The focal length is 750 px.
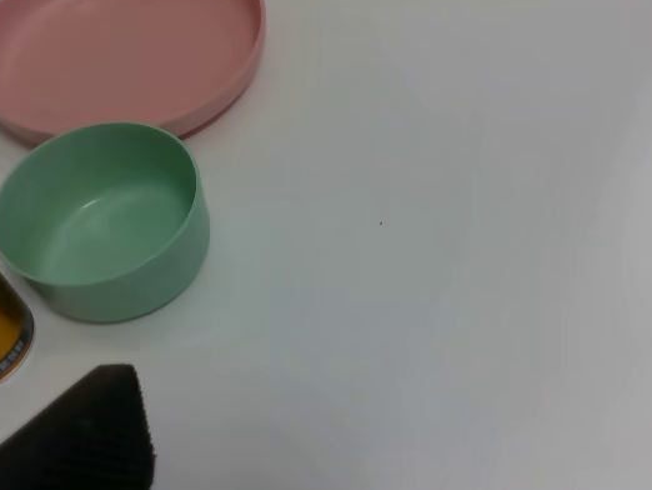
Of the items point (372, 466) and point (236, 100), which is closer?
point (372, 466)

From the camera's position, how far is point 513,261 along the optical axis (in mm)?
435

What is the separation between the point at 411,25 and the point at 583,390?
0.308 metres

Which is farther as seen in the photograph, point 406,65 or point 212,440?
point 406,65

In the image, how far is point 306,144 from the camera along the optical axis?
1.653 ft

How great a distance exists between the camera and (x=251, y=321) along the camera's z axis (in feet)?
1.400

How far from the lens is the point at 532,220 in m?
0.451

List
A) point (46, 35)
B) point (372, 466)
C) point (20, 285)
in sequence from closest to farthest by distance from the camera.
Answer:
1. point (372, 466)
2. point (20, 285)
3. point (46, 35)

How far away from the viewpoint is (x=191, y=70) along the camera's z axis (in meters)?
0.551

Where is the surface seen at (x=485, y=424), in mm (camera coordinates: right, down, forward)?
(80, 90, 380)

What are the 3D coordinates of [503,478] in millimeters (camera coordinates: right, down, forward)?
(86, 112, 364)

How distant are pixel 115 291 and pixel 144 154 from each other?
0.335 ft

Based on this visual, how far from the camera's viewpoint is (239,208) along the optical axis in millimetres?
477

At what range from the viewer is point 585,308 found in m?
0.413

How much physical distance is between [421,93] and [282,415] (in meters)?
0.251

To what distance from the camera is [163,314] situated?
0.436m

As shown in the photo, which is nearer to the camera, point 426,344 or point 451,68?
point 426,344

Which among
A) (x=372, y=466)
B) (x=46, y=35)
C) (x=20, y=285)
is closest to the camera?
(x=372, y=466)

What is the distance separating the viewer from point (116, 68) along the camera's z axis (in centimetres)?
55.9

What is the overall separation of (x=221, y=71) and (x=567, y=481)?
35.7 centimetres

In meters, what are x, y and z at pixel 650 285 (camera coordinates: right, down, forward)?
(0.180, 0.023, 0.418)

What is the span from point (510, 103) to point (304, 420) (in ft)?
0.857

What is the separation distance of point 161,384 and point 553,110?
12.08 inches
